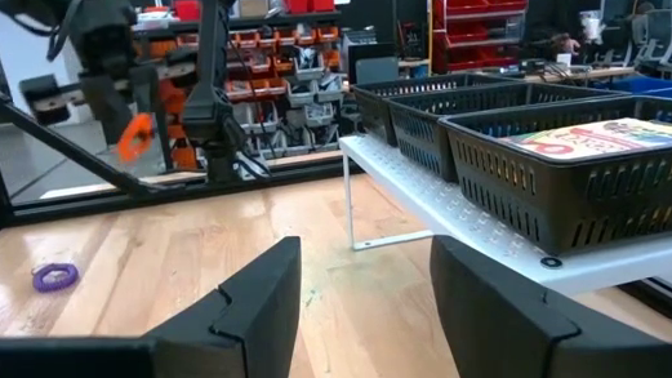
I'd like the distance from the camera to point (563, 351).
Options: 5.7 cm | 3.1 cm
5.7 cm
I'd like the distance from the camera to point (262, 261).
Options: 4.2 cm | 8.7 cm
8.7 cm
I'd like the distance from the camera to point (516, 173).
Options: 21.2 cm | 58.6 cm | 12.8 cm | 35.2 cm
21.2 cm
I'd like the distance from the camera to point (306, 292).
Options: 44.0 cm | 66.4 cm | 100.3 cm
44.0 cm
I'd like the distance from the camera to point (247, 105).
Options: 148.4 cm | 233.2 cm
233.2 cm
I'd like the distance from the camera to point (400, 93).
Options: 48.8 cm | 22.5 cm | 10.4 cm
48.8 cm
